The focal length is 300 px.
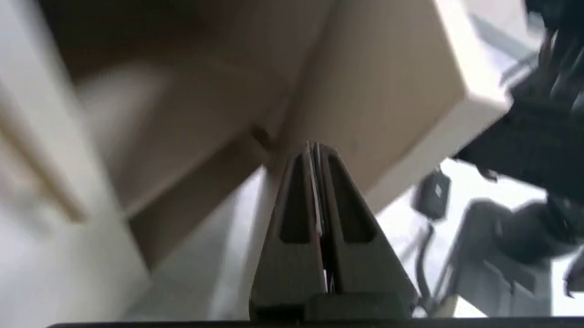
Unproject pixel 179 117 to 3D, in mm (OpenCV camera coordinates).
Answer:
(-175, -74, 455)

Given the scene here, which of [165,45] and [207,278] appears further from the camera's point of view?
[207,278]

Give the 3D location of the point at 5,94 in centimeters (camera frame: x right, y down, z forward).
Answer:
(-14.9, -3.7, 15.2)

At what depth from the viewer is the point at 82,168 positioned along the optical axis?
9.30 inches

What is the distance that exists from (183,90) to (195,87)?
2.0 cm

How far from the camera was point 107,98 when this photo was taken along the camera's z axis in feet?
1.424

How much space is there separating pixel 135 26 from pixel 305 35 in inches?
12.32

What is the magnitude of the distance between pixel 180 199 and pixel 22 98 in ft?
1.706

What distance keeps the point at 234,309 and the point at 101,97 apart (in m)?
0.527

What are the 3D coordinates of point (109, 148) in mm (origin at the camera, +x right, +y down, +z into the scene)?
(-246, -25, 393)

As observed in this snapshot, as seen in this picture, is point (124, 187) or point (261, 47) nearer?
point (124, 187)

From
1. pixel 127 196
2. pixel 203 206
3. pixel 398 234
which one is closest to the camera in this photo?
pixel 127 196

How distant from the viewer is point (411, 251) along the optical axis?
0.891m

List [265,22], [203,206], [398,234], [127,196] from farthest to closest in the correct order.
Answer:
[398,234], [203,206], [265,22], [127,196]

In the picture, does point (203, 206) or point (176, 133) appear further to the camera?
point (203, 206)

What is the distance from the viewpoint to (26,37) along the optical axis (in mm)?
144

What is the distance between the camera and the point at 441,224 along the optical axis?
0.969m

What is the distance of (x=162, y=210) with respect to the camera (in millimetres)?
633

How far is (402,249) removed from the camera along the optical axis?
2.897 feet

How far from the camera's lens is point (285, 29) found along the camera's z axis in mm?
475

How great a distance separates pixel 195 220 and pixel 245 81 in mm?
319

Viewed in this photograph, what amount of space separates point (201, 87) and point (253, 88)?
3.51 inches

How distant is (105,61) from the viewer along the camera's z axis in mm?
471
